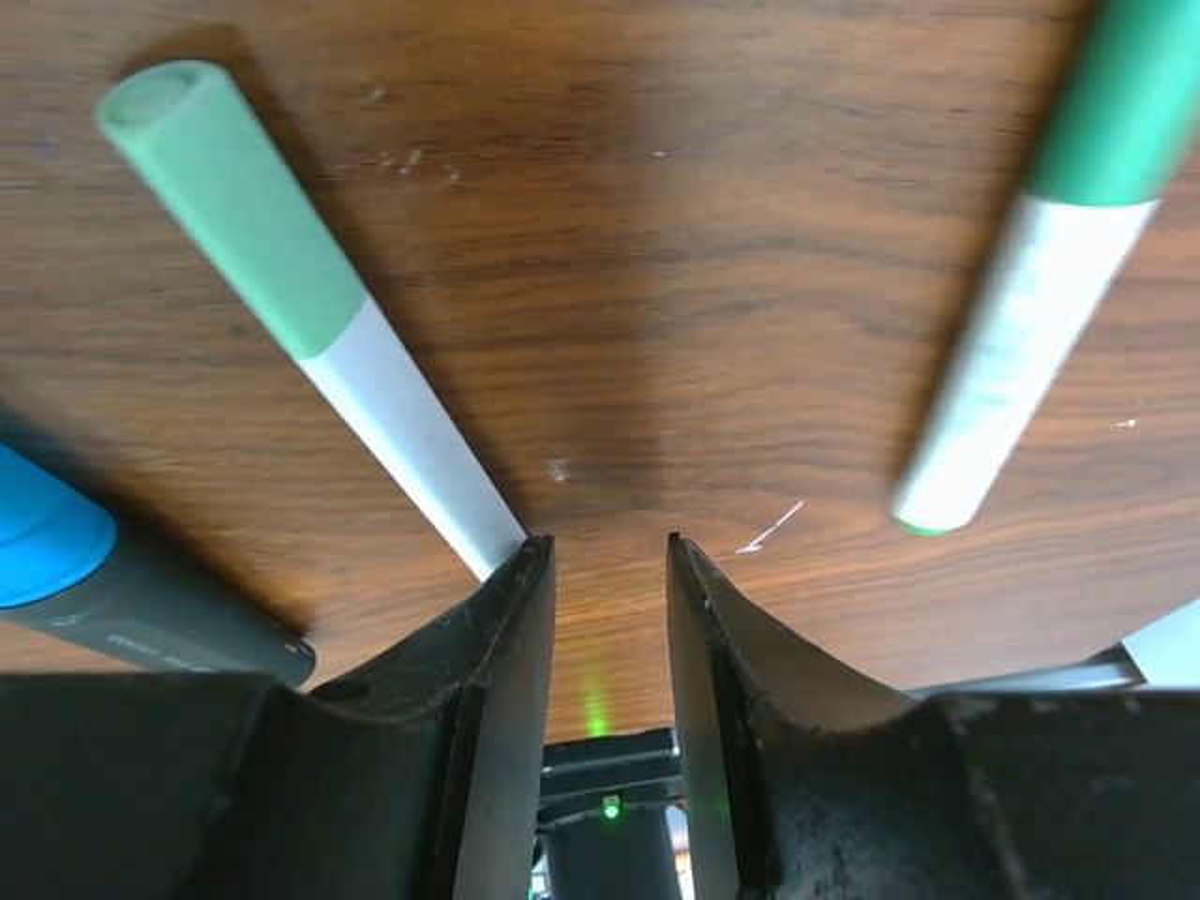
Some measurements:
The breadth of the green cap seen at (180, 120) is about 0.012m.
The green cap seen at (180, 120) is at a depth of 0.067m.
